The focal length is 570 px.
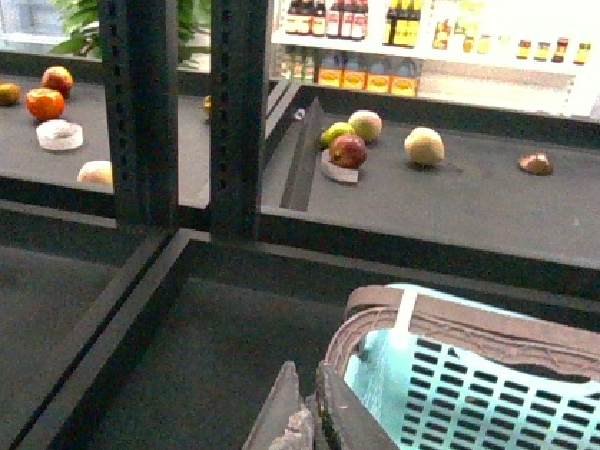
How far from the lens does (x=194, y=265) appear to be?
0.849 m

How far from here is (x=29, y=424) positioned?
0.519 meters

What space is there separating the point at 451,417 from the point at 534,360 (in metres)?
0.260

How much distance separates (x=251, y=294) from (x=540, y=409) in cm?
43.3

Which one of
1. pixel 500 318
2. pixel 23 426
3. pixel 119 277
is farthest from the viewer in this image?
pixel 119 277

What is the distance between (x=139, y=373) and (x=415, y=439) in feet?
1.083

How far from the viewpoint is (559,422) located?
0.516 meters

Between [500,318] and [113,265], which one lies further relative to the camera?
[113,265]

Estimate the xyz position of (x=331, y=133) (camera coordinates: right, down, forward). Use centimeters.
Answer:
(6.9, -20.2, 130.3)

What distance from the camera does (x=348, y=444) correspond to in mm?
76

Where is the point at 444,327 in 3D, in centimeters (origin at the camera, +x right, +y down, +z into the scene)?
(8.1, 5.8, 32.7)

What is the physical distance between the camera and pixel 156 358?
701mm

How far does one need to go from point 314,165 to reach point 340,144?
0.234 ft

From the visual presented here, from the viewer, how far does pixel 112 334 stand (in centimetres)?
63.9

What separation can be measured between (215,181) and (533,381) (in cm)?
48.5

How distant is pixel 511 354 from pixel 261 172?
0.553 meters

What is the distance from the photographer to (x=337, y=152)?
1228mm

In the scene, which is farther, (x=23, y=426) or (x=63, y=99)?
(x=63, y=99)

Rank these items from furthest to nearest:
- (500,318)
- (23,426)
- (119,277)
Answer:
(119,277) > (23,426) > (500,318)

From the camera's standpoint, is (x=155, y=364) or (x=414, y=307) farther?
(x=155, y=364)

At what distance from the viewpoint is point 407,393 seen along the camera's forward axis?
555 millimetres

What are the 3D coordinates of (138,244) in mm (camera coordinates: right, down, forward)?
(-240, 29, 832)

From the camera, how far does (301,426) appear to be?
0.080 m
